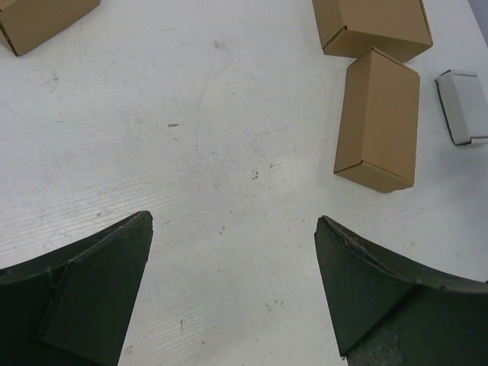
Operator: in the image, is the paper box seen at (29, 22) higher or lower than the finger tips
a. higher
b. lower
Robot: a. higher
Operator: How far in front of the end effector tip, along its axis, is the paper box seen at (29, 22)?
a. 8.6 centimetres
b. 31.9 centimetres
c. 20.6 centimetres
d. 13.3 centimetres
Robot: c. 20.6 centimetres
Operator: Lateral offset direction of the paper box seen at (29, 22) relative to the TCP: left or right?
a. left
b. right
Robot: a. left
